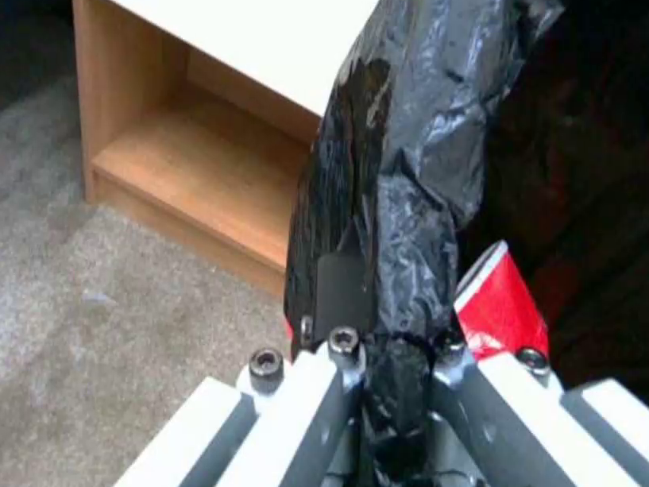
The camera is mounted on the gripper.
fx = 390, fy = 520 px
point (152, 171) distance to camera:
64.5 cm
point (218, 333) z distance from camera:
59.7 cm
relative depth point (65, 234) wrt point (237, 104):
-23.7 cm
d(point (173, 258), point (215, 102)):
30.1 cm
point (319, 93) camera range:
47.4 cm
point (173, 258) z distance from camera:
64.6 cm
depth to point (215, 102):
82.3 cm
